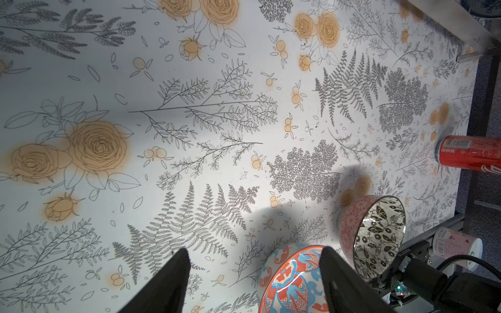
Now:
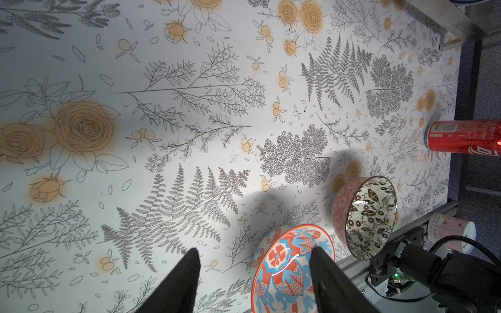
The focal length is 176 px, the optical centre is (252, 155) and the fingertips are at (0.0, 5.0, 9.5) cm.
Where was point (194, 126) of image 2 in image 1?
[206, 144]
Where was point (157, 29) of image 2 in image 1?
[172, 46]
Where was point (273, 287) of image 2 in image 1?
[278, 302]
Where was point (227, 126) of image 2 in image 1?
[238, 143]
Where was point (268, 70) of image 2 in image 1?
[281, 86]
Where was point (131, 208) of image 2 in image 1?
[141, 225]
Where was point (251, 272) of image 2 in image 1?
[256, 286]
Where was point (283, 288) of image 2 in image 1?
[288, 303]
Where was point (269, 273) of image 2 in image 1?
[274, 288]
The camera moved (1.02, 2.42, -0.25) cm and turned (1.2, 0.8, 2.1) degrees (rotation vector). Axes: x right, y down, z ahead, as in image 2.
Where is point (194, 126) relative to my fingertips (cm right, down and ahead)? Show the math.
Match in image 1: (206, 144)
Lens distortion: small
Corrected for the turn = (206, 144) rotated by (-1.2, -0.8, -2.1) degrees = (203, 149)
Shift in y = 149 - 126 = 23 px
Pixels from centre = 149 - 155 = -6 px
Depth = (focal length * move down - pixels from centre * move ahead) / shift = (176 * 2.42 - (-6) * (-0.25)) / 23 = (425.92 - 1.5) / 23 = 424.42 / 23 = 18.5 cm
Right of the camera ≈ -6.1 cm
Down from the camera ≈ -2.8 cm
Offset = (right, down, depth) - fingertips = (-6.1, -2.8, 18.5) - (0.0, 5.0, 9.5) = (-6.1, -7.8, 9.0) cm
If I closed now, would that point be between the fingertips? no
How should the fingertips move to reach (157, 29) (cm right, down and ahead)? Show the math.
Match in image 1: (172, 46)
Lens distortion: small
Corrected for the turn = (172, 46) rotated by (-1.2, -0.8, -2.1) degrees = (166, 53)
Shift in y = 53 - 29 = 24 px
Pixels from centre = 53 - 155 = -102 px
Depth = (focal length * move down - pixels from centre * move ahead) / shift = (176 * 2.42 - (-102) * (-0.25)) / 24 = (425.92 - 25.5) / 24 = 400.42 / 24 = 16.7 cm
Right of the camera ≈ -9.1 cm
Down from the camera ≈ -11.3 cm
Offset = (right, down, depth) - fingertips = (-9.1, -11.3, 16.7) - (0.0, 5.0, 9.5) = (-9.1, -16.3, 7.2) cm
If I closed now, would that point be between the fingertips? no
